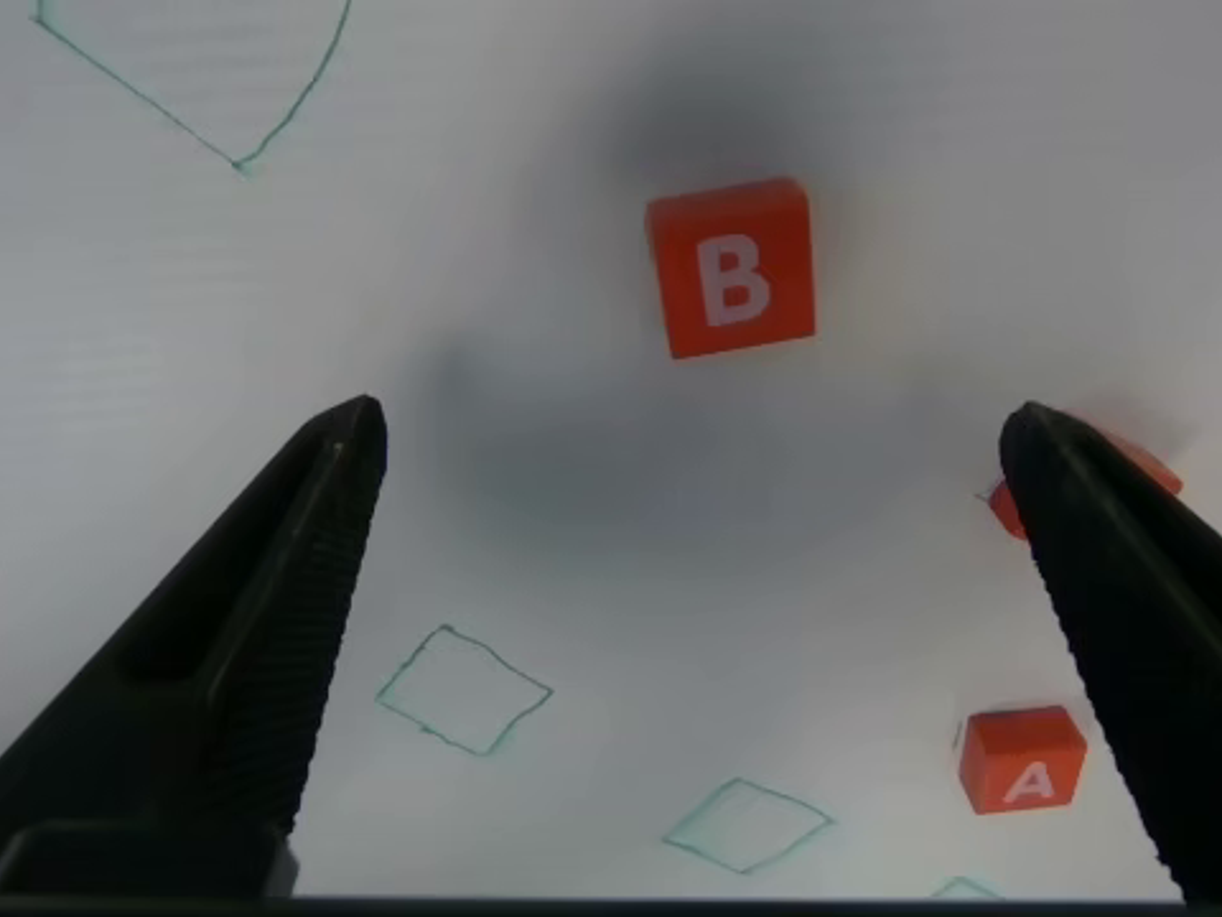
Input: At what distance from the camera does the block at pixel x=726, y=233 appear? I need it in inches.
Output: 6.0 inches.
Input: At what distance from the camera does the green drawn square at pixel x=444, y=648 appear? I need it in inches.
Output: 8.9 inches.
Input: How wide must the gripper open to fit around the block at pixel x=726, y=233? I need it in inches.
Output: 1.1 inches.
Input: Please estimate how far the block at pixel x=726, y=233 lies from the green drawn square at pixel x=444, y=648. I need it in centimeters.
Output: 13.7 centimeters.
